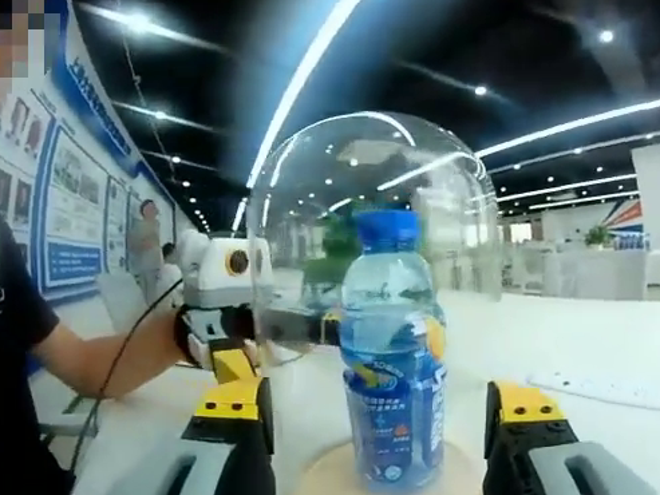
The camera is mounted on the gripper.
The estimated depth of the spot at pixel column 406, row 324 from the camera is 0.5 ft.
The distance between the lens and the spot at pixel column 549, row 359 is 1.1 ft.
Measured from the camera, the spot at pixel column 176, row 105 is 8.7 ft away.
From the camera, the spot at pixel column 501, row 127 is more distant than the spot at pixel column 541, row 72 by 3.6 ft.
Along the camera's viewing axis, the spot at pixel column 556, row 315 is 1.8 ft out.
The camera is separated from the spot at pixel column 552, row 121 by 8.0 ft.
